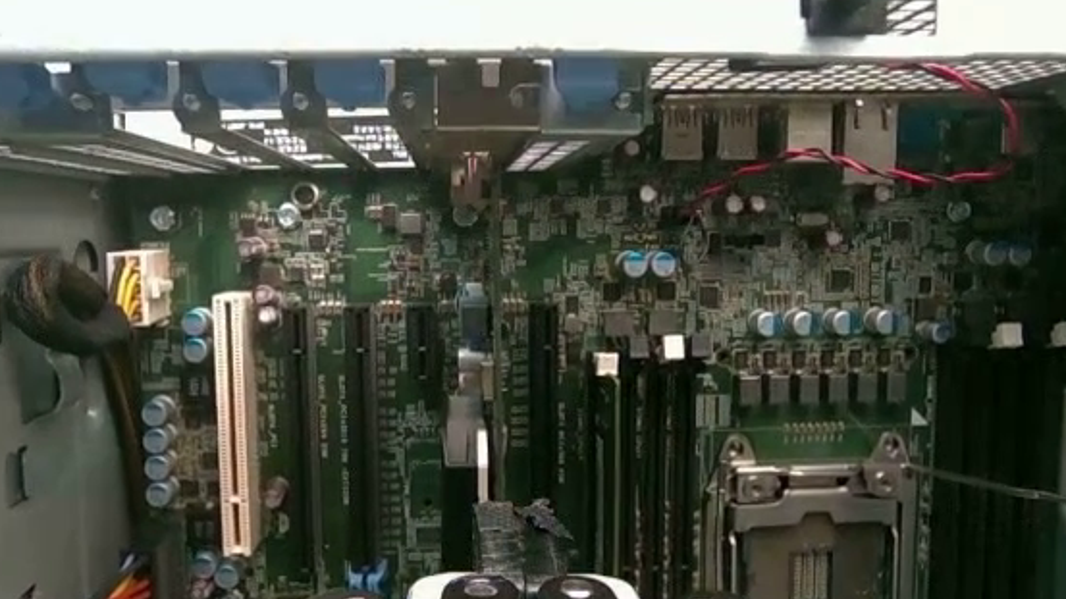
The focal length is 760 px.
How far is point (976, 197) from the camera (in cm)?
26.1
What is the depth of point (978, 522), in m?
0.269
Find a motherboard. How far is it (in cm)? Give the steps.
Location: (654, 345)
Endpoints: (144, 372), (932, 378)
Size in pixels = sqrt((932 - 144)**2 + (378 - 372)**2) = 788 px
Actual size ~ 27.2 cm
Distance from the camera = focal length * actual size / size in pixels = 760 * 27.2 / 788 = 26.2 cm
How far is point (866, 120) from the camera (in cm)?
22.7
